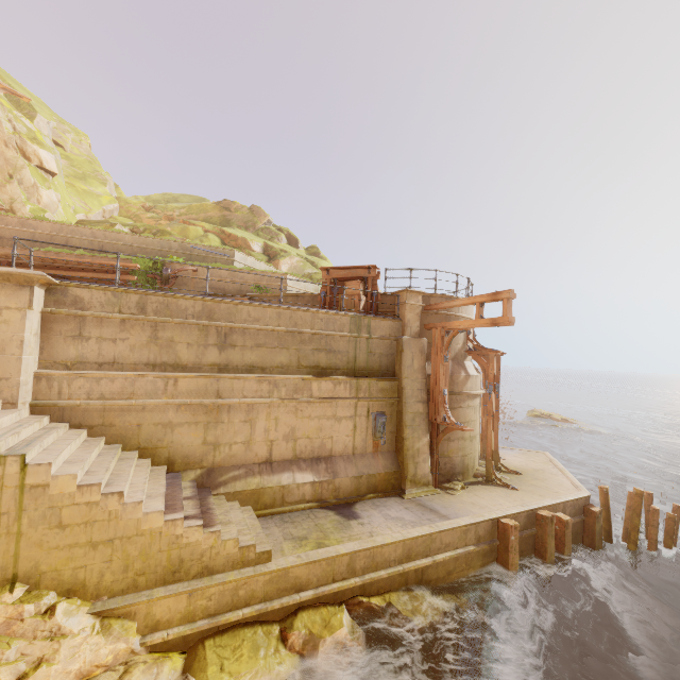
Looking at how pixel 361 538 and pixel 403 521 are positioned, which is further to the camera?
pixel 403 521

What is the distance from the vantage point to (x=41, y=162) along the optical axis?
736 inches

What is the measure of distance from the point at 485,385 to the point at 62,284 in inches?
628

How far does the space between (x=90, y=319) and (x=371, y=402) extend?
27.0 ft

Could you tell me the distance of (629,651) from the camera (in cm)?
838

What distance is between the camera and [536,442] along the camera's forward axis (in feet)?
101

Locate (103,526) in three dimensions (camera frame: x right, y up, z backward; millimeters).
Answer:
(-4147, -3271, -5965)

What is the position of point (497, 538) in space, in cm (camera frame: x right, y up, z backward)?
(462, -580, -995)

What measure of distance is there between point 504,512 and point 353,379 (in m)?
6.02

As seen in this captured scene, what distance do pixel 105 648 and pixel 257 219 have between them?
28.7 m

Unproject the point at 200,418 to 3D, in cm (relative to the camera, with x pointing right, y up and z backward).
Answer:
(-375, -210, -913)

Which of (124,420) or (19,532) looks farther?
(124,420)

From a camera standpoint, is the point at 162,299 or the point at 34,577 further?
the point at 162,299

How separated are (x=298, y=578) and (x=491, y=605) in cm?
630

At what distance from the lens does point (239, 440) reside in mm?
9570

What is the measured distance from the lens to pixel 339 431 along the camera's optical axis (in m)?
10.9

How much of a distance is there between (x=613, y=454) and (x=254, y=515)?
31.6 m

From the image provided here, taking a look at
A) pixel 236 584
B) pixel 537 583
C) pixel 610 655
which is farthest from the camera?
pixel 537 583

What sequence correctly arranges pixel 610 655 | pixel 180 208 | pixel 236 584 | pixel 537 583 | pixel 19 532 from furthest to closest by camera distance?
pixel 180 208
pixel 537 583
pixel 610 655
pixel 236 584
pixel 19 532

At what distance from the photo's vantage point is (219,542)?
22.3ft

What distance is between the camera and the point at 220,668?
19.8ft

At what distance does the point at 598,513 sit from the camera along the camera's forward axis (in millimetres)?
11562

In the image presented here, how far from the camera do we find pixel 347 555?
786cm
